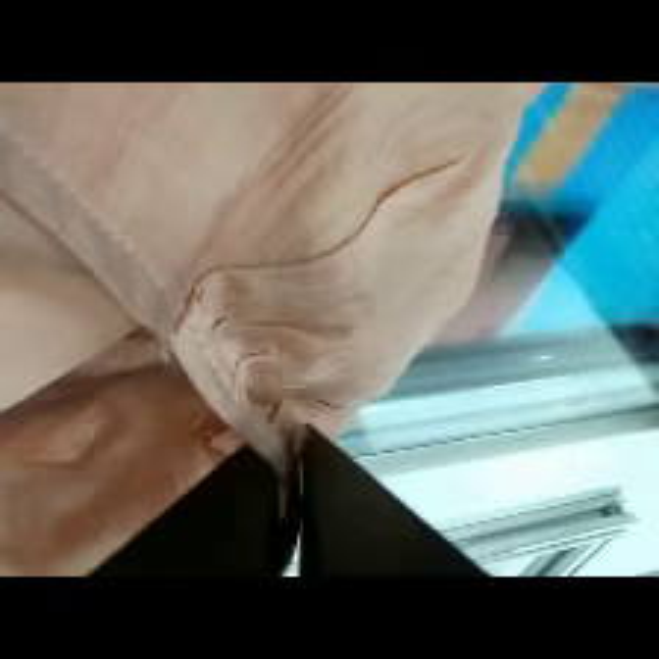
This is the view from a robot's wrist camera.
1. Estimate the real-world distance between point column 63, row 154 and point column 142, row 195. Use centimetres. A rough figure will do.
2 centimeters
2. Work out how far point column 592, row 383 is from the camera's viewpoint. Use centimetres. A rough figure will do.
32 centimeters
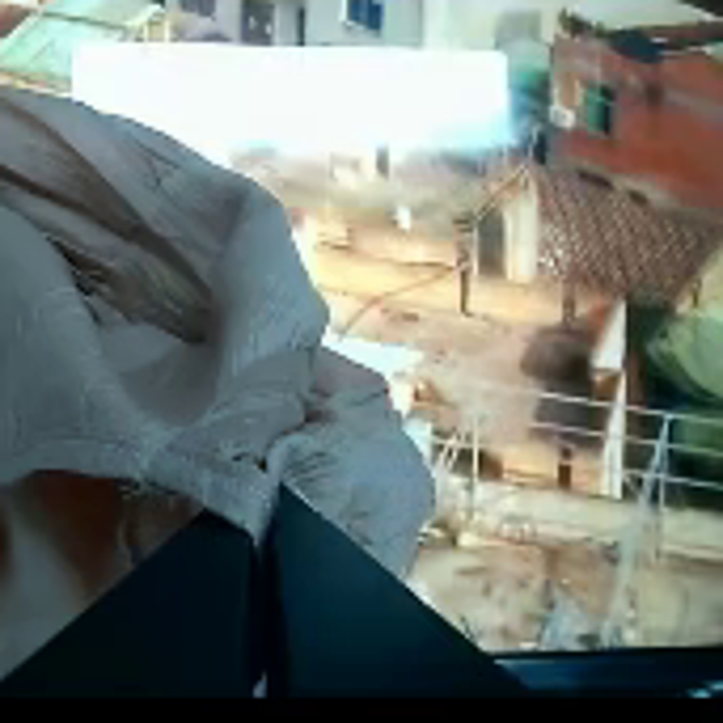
3. Estimate the real-world distance between point column 665, row 475 and point column 412, row 120. Use centimetres. A rough figure will do.
21 centimeters
4. Work out how far point column 505, row 606 is from the camera's viewpoint. Use centimetres. A rough figure will do.
49 centimeters
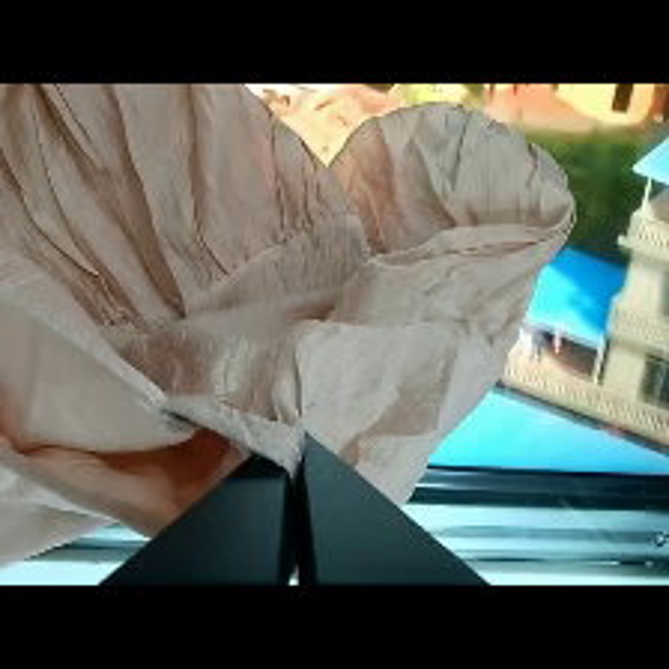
5. Estimate the real-world distance between point column 521, row 509 and point column 574, row 524. Use centimetres. A rough figure will do.
4 centimeters
6. Work out how far point column 482, row 518 is from the camera's viewpoint. Use centimetres. A rough figure will do.
48 centimeters
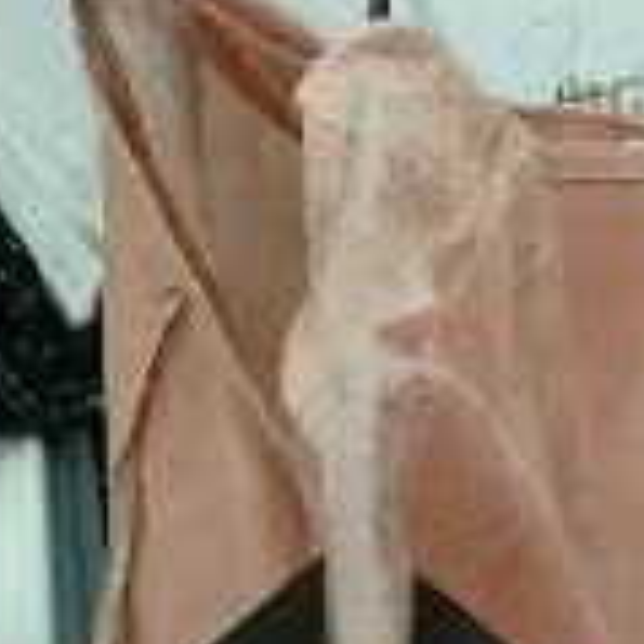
7. Estimate the real-world distance between point column 500, row 24 and point column 2, row 457. Use centimetres. A rough figure will do.
58 centimeters
8. Work out how far point column 500, row 24 is from the camera's viewpoint. Use centimetres. A rough figure will do.
111 centimeters
